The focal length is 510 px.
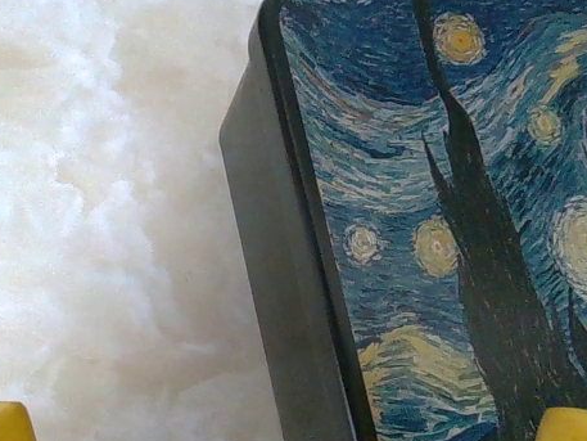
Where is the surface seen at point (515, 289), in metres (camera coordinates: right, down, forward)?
(0.062, 0.019, 0.141)

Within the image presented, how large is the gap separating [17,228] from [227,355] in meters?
0.09

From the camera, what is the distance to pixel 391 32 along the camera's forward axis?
14.6cm

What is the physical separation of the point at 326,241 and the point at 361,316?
0.02m

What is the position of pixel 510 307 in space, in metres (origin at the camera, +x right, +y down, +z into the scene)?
(0.060, 0.024, 0.139)

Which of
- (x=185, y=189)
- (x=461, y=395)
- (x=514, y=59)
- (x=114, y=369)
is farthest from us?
(x=185, y=189)

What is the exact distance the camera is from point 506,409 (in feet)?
0.43

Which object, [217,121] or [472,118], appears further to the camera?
[217,121]

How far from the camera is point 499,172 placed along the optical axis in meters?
0.15

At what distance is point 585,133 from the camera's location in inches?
6.28

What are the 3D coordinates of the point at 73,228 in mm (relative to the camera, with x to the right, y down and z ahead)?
(-84, 3, 191)

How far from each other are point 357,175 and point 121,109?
0.12 meters

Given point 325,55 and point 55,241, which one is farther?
point 55,241

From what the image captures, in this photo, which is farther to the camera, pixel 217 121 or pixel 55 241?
pixel 217 121

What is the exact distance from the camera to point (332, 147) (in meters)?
0.13

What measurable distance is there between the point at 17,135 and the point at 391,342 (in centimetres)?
15.9

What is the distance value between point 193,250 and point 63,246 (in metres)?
0.05

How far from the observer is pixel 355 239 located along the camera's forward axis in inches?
5.10

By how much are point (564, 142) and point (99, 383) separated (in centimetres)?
17.7

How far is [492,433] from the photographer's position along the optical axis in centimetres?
13.0

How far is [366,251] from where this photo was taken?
0.13 metres

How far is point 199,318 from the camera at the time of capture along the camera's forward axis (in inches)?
7.77

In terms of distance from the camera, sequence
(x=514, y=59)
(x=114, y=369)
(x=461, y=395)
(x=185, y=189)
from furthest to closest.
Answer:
(x=185, y=189), (x=114, y=369), (x=514, y=59), (x=461, y=395)
